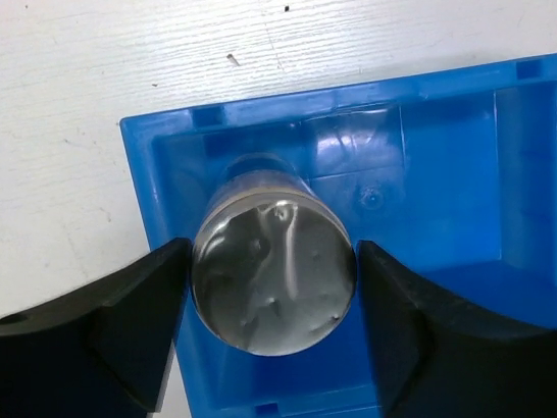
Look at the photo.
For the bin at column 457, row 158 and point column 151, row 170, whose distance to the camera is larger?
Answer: the bin at column 457, row 158
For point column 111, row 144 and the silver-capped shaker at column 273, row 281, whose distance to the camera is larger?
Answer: point column 111, row 144
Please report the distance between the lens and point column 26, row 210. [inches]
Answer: 11.0 inches
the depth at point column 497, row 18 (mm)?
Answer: 260 millimeters
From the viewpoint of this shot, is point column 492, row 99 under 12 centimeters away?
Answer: no
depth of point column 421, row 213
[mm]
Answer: 286 millimeters
